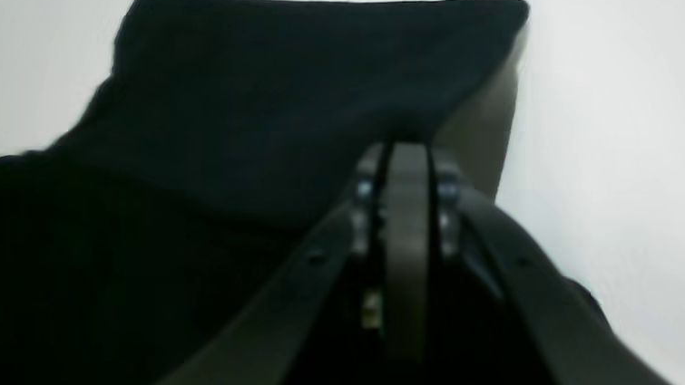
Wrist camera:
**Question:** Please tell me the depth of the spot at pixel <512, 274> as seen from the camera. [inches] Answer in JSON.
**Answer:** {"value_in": 3.1}

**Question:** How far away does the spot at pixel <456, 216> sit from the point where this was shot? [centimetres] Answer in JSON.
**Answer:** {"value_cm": 9.5}

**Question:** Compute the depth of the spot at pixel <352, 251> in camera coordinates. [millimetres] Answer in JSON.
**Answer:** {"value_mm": 89}

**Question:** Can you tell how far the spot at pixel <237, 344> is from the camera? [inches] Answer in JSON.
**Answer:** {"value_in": 2.7}

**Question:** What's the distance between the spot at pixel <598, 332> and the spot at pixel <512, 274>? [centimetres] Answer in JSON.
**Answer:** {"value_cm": 1.7}

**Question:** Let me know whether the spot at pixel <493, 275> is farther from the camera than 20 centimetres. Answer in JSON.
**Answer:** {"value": false}

